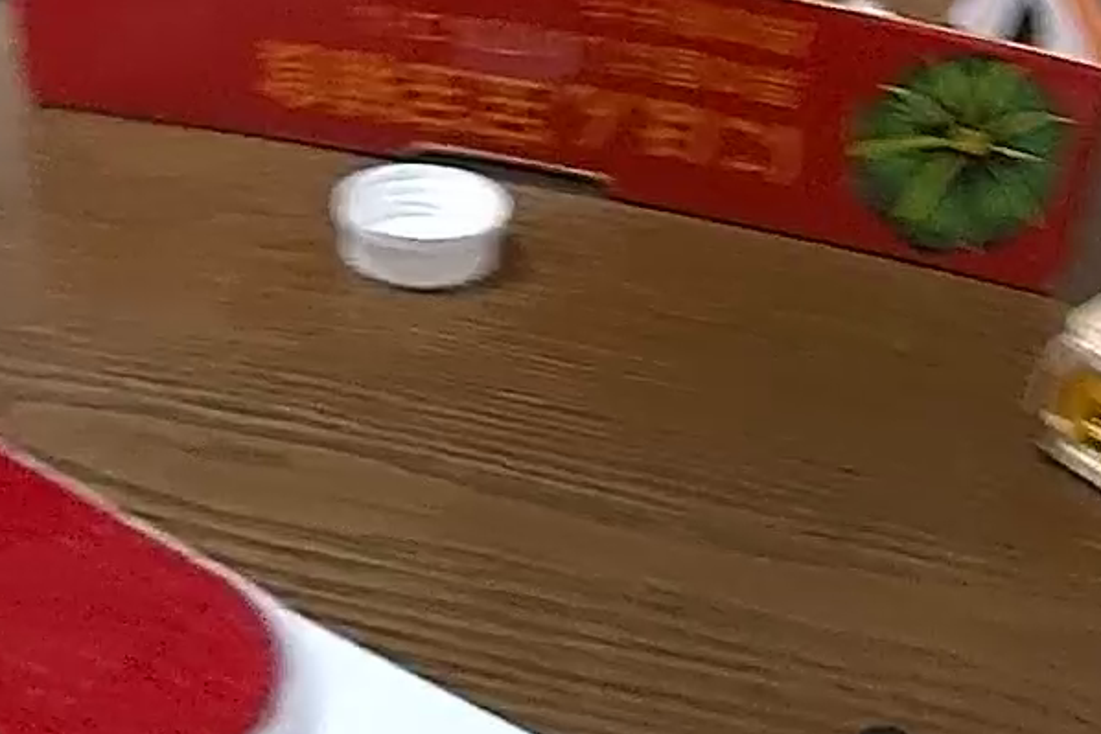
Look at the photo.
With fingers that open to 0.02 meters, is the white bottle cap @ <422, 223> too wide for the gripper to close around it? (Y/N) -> Y
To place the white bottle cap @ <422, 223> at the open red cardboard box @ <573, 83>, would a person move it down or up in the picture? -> up
